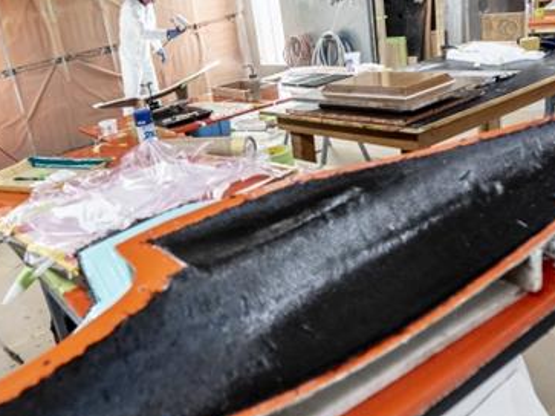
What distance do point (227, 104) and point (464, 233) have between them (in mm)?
2650

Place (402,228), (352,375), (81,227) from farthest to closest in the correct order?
(81,227) → (402,228) → (352,375)

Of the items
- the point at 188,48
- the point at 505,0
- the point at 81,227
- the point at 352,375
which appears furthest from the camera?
the point at 188,48

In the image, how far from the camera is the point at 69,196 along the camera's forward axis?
65.1 inches

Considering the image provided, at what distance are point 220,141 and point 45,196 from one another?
742mm

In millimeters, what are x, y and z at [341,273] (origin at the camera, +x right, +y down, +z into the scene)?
(107, 112, 924)

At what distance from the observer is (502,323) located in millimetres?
969

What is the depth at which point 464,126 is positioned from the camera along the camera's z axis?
82.3 inches

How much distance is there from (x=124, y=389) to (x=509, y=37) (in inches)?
192

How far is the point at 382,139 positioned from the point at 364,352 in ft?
4.67

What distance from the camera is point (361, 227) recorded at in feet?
3.40

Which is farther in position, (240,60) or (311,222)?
(240,60)

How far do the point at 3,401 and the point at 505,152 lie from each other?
1107 millimetres

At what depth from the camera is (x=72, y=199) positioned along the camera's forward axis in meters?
1.61

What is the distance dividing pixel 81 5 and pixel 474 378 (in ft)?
22.9

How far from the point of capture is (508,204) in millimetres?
1080

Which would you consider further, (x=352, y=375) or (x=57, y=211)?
(x=57, y=211)

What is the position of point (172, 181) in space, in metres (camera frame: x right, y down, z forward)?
(-0.33, -0.08, 1.63)

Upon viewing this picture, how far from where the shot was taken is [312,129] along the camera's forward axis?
92.4 inches

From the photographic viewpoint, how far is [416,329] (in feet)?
2.61

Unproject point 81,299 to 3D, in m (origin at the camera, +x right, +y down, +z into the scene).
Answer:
(-0.45, 0.21, 1.18)

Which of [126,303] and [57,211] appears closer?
[126,303]

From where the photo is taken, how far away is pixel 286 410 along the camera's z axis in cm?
79
